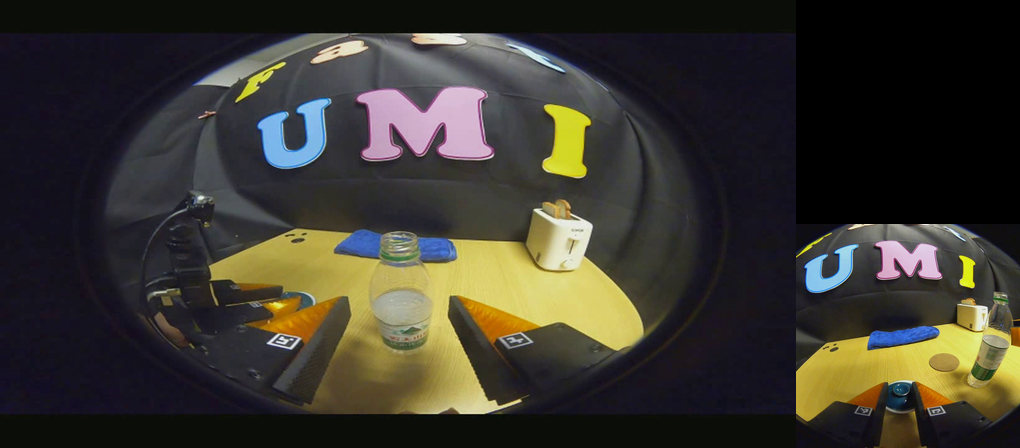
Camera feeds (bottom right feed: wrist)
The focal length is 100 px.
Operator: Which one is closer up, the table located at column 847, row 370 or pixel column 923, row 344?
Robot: the table located at column 847, row 370
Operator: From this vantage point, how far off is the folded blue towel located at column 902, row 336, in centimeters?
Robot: 49 centimeters
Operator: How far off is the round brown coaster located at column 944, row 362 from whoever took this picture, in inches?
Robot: 11 inches
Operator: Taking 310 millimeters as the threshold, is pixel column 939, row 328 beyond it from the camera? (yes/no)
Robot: yes
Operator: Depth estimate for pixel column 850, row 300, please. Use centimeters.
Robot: 41 centimeters
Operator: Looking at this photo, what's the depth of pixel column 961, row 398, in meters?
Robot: 0.15 meters
